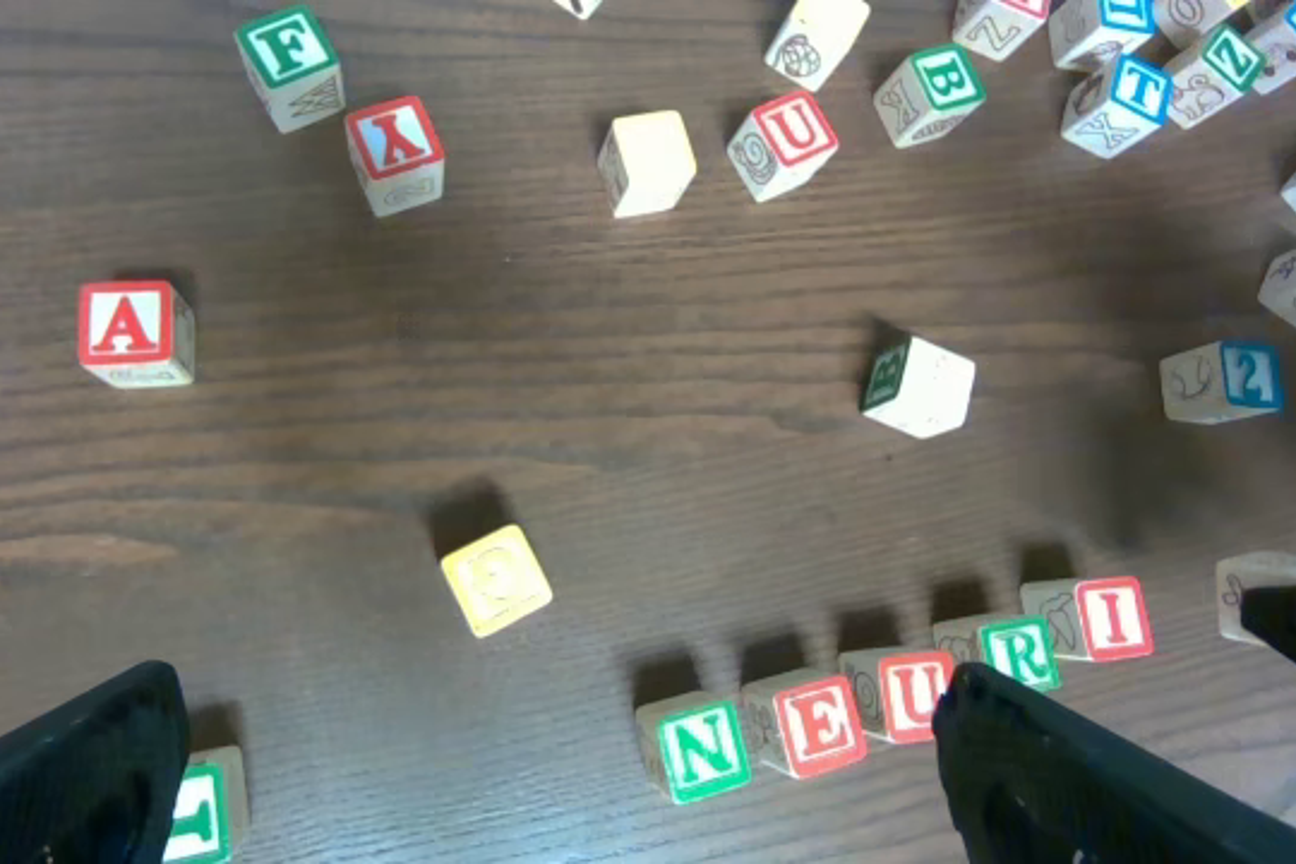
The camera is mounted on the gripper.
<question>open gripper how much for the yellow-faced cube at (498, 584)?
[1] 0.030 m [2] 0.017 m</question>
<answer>1</answer>
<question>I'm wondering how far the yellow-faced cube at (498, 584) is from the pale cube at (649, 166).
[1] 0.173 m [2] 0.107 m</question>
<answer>1</answer>
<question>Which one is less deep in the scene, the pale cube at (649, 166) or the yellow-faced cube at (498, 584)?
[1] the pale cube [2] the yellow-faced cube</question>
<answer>2</answer>
